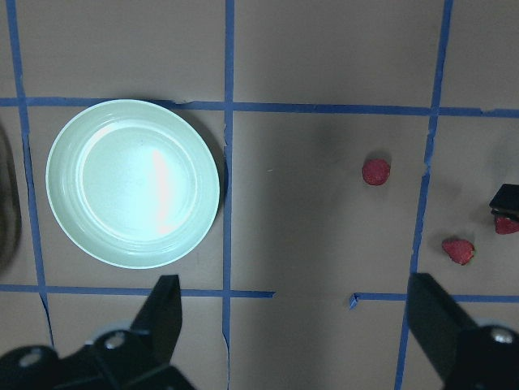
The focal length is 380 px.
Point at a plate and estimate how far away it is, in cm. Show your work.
Position in the image: (134, 182)
Edge pixels: (53, 144), (212, 224)
Apparent span = √((212 − 53)² + (224 − 144)²) = 178 px
True span ≈ 19.5 cm
Depth = focal length × true span ÷ apparent span = 380 × 19.5 ÷ 178 = 41.6 cm
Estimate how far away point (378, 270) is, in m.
0.483
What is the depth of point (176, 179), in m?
0.446
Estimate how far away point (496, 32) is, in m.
0.413
